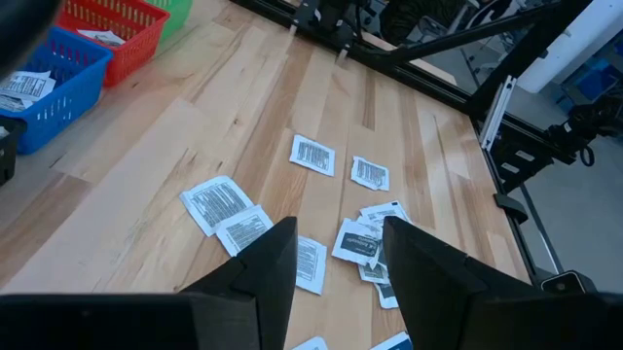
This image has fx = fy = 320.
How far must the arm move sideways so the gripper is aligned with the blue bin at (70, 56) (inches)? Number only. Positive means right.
-9.5

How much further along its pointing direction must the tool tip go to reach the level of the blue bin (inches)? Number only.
8.6

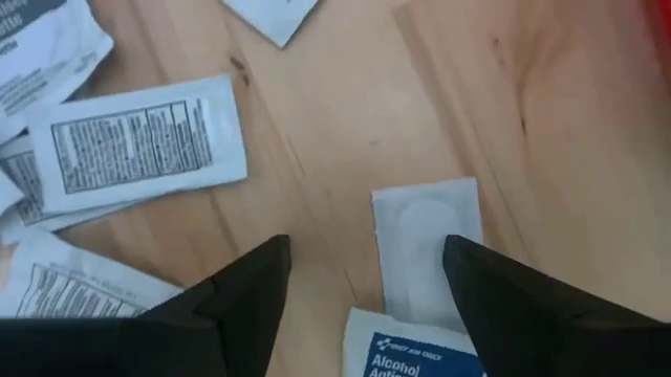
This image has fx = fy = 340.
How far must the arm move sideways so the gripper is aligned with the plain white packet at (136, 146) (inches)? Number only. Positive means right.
-2.5

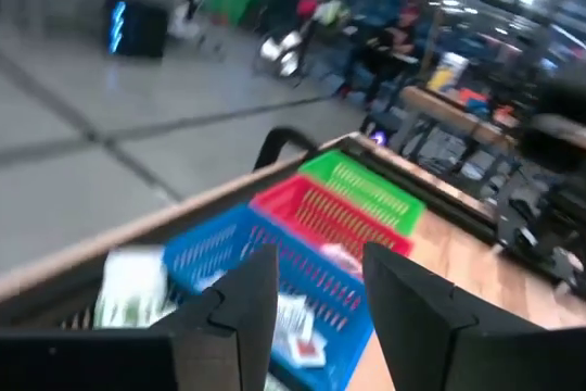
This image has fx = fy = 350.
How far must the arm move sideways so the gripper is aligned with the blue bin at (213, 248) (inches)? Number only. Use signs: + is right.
-3.1

